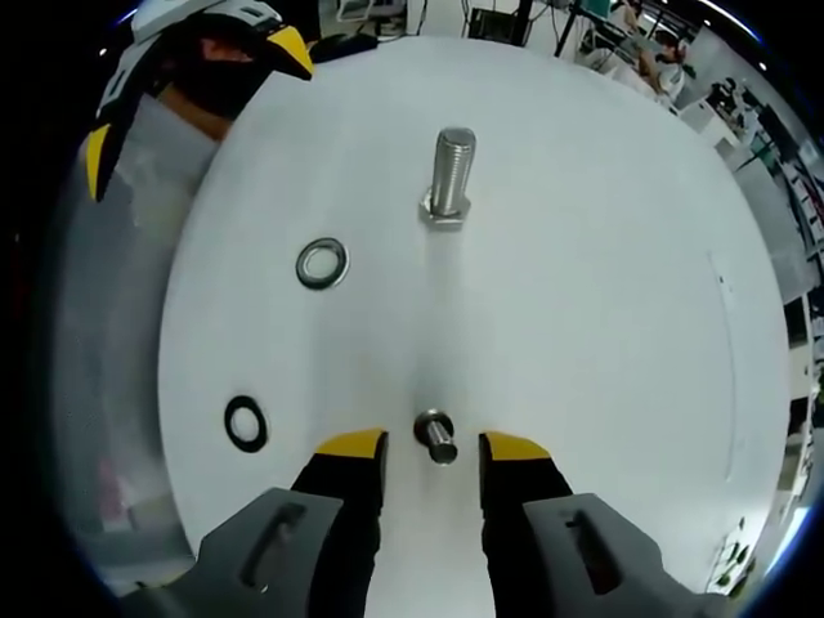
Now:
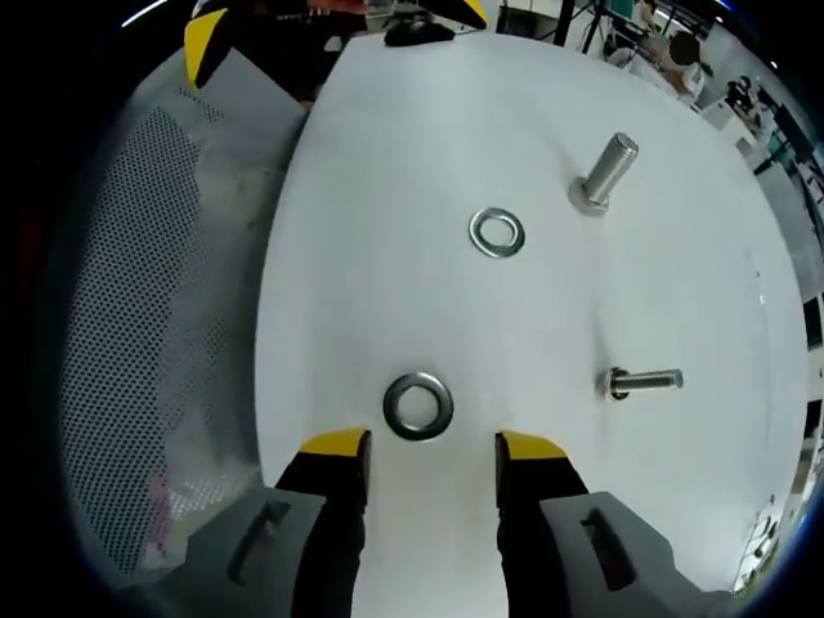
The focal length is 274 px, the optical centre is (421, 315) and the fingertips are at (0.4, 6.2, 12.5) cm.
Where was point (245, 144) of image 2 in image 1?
[164, 174]
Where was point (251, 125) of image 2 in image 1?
[166, 166]
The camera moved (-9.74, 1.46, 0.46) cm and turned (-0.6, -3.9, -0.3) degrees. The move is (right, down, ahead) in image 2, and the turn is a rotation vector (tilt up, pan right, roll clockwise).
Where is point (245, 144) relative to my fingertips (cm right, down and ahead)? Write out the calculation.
In image 1: (164, 174)
Lens distortion: too large to triangulate
Depth ≈ 15.3 cm
Right of the camera ≈ -14.1 cm
Down from the camera ≈ -13.6 cm
From the fingertips = (right, down, depth) − fingertips = (-14.1, -13.6, 15.3) − (0.4, 6.2, 12.5) = (-14.5, -19.8, 2.8) cm
Between the fingers? no
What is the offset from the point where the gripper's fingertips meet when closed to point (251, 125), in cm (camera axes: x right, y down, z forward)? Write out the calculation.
In image 1: (166, 166)
Lens distortion: too large to triangulate
Depth ≈ 15.4 cm
Right of the camera ≈ -14.3 cm
Down from the camera ≈ -15.9 cm
From the fingertips = (right, down, depth) − fingertips = (-14.3, -15.9, 15.4) − (0.4, 6.2, 12.5) = (-14.7, -22.1, 2.9) cm
Between the fingers? no
